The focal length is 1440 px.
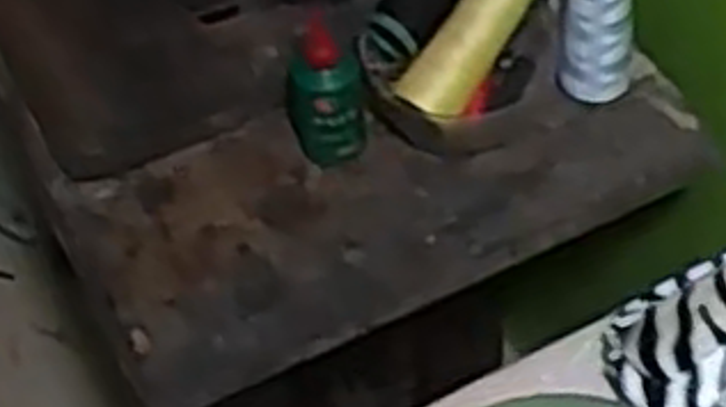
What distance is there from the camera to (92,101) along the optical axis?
965 millimetres

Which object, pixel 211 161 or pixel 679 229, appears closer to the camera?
pixel 211 161

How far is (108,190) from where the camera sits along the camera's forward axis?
3.085 feet

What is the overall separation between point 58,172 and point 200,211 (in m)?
0.105

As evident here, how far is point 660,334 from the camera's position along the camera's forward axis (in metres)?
0.757

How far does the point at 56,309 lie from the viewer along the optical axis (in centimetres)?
180.3

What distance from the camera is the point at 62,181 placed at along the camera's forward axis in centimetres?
95.2

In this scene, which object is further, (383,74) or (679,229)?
(679,229)

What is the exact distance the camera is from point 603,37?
902 mm

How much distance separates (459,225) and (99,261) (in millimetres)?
223

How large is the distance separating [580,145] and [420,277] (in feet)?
0.459

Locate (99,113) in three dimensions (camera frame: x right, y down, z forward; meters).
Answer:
(-0.169, -0.058, 0.956)

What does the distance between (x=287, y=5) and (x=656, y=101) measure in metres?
0.259

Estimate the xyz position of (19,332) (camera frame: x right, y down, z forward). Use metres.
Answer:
(-0.413, 0.157, 1.790)

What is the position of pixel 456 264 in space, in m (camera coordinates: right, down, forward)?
(0.058, 0.037, 0.889)

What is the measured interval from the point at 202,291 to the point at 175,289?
0.054 feet

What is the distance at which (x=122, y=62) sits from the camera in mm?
970

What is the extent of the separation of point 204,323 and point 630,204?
10.99 inches

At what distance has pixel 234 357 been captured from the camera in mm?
856

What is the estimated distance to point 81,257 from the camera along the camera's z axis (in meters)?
0.925

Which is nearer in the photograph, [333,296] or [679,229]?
[333,296]
